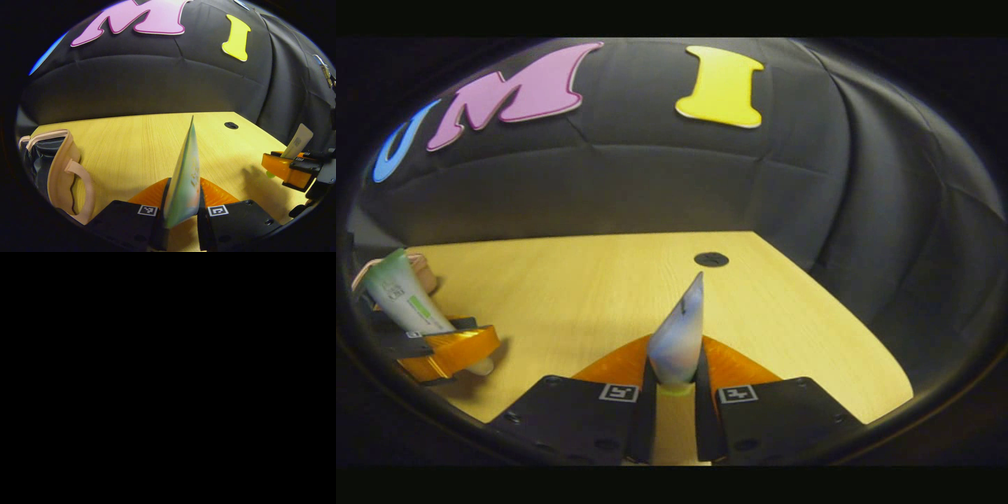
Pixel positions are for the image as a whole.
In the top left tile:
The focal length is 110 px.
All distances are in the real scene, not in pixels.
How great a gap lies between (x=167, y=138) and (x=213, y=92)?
273 millimetres

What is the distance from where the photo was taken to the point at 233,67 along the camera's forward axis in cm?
33.0

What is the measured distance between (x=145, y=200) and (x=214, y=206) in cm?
5.7

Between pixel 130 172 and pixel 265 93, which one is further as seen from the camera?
pixel 265 93

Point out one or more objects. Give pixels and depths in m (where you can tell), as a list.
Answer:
- desk (128, 146): 0.249 m
- big green tube (186, 175)

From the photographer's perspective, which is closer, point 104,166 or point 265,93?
point 104,166

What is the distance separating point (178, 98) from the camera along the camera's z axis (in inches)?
14.97

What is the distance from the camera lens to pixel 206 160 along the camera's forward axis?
220mm

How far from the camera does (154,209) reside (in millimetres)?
62

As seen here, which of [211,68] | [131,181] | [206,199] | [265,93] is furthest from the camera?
[265,93]

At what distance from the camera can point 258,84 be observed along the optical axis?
40.6 cm

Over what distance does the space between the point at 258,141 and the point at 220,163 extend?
0.20 metres

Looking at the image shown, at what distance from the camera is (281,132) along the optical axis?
0.41 meters

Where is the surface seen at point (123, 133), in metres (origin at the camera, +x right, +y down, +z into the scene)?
(-0.123, 0.024, 0.296)

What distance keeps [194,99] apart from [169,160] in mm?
274

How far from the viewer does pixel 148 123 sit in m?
0.35

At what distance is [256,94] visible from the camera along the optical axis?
0.44m

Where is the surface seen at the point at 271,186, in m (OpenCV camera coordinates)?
(0.210, 0.147, 0.123)
